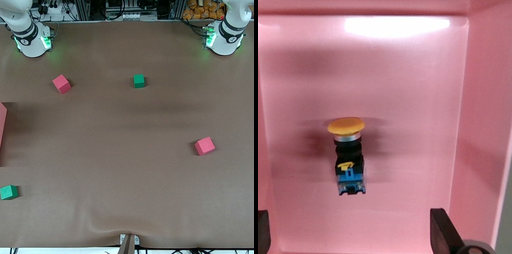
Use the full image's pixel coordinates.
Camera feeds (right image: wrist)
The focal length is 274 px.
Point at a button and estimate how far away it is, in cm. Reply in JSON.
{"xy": [346, 156], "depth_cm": 28.6}
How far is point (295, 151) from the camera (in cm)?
32.0
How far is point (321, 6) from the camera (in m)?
0.23
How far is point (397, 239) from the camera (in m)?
0.36
